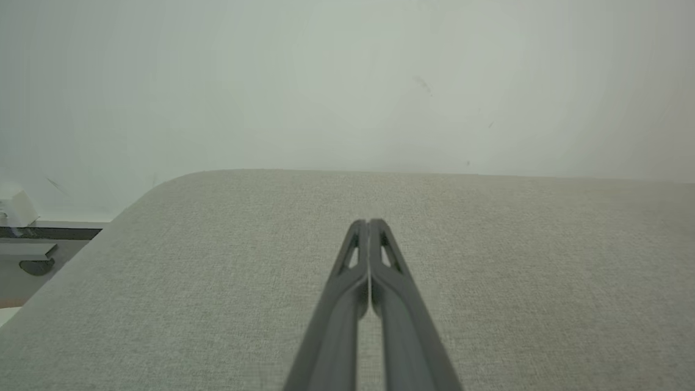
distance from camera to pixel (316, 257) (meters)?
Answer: around 0.267 meters
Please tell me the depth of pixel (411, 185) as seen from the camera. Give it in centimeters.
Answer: around 39.2 centimeters
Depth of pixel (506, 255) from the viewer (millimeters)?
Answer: around 265 millimeters
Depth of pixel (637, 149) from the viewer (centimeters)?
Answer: around 67.5 centimeters
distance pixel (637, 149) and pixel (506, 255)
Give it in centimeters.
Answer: around 71.1 centimeters
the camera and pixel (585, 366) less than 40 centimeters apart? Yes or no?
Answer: yes
